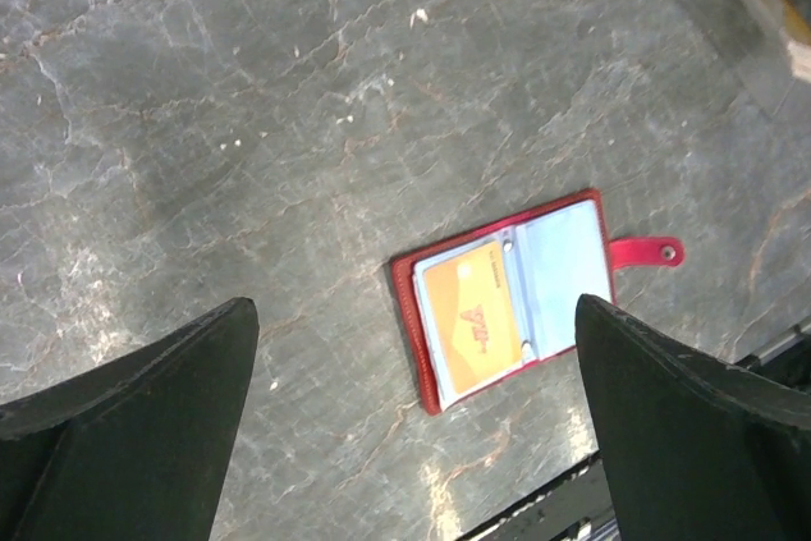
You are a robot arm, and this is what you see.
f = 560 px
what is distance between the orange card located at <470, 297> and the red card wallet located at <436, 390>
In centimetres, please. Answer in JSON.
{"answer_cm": 6.1}
